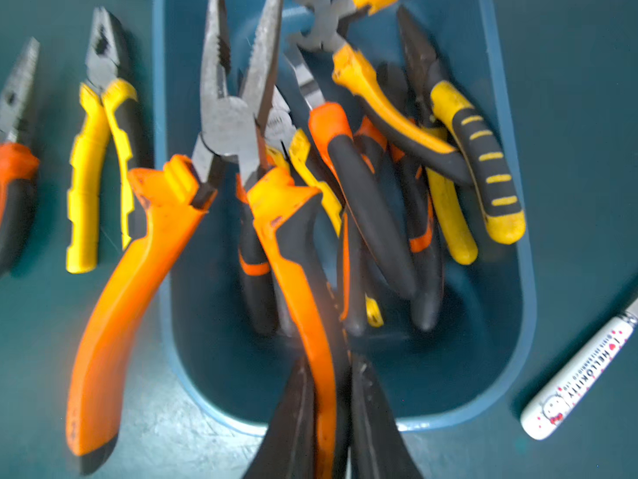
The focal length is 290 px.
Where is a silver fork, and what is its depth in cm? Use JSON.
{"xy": [559, 394], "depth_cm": 17.2}
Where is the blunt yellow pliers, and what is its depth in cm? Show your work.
Location: (108, 92)
Endpoints: (74, 139), (146, 144)
Size in pixels = sqrt((146 - 74)^2 + (144 - 139)^2) = 72 px
True size ≈ 4.9 cm
Distance = focal length * true size / size in pixels = 290 * 4.9 / 72 = 19.7 cm
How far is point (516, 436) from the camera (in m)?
0.179
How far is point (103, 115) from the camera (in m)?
0.210
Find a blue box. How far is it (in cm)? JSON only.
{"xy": [443, 396], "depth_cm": 13.0}
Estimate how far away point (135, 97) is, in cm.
21.6
